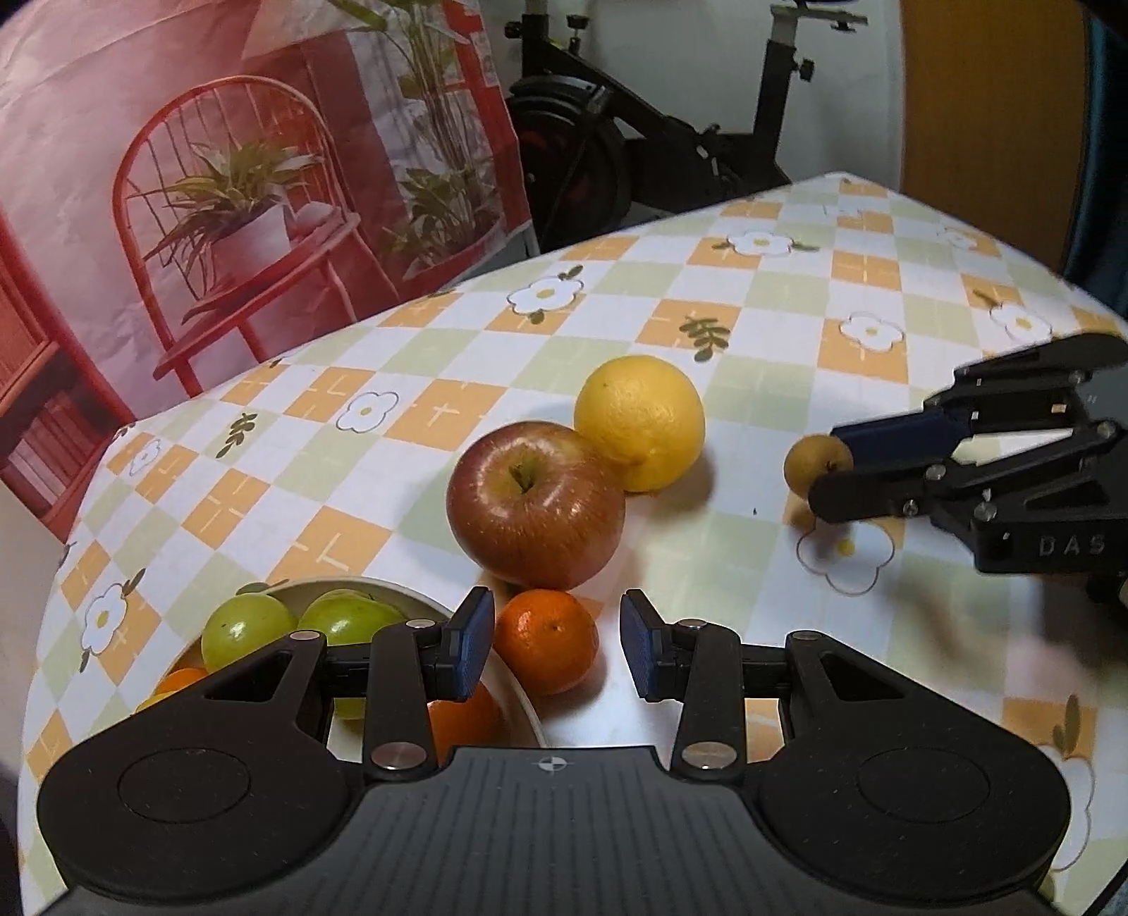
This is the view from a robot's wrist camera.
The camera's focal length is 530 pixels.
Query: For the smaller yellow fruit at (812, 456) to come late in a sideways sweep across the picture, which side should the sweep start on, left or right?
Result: left
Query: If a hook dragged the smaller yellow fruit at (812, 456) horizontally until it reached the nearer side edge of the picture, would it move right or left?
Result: right
